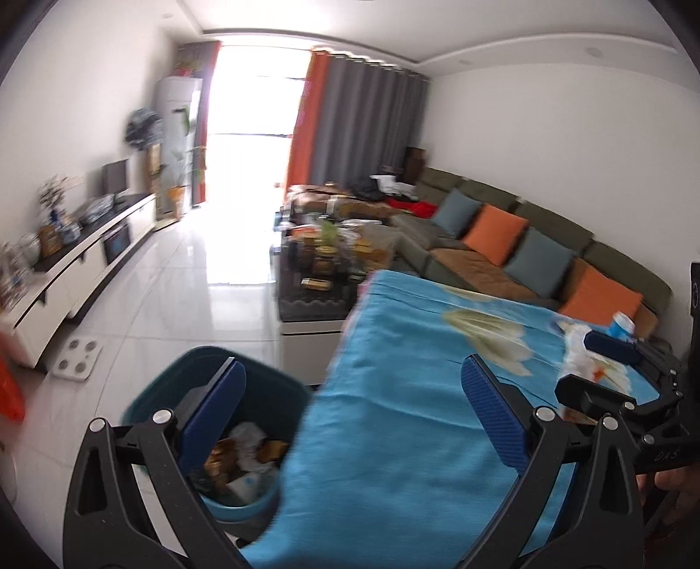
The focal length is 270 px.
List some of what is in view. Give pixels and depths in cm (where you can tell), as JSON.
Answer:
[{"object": "blue flowered cloth", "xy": [416, 372], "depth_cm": 28.1}, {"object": "cluttered coffee table", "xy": [324, 258], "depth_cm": 111.7}, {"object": "white scale", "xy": [79, 355]}, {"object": "green sofa", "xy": [548, 221], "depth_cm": 158.5}, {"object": "white TV cabinet", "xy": [88, 254]}, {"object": "teal trash bin", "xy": [270, 398], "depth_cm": 32.2}]

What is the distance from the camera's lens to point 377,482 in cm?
16.2

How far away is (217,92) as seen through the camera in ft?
8.595

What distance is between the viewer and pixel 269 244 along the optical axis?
2447 millimetres

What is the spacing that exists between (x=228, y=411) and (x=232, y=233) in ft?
9.224

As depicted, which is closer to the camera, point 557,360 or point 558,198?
point 557,360

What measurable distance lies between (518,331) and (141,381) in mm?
1362

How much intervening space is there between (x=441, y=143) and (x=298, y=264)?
3005 millimetres

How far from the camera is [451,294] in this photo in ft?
1.535

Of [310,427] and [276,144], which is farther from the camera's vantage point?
[276,144]

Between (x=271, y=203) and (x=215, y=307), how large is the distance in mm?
2546

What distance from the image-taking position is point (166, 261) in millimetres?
1827

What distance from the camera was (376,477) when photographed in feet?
0.547

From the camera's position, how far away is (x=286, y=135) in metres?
3.322

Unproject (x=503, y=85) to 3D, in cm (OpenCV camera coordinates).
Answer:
(164.4, -214.6, 198.2)

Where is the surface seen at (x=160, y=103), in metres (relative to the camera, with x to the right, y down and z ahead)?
(-2.207, -2.067, 1.971)

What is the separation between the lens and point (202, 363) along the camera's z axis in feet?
1.026

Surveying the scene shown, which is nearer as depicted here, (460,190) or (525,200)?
(525,200)
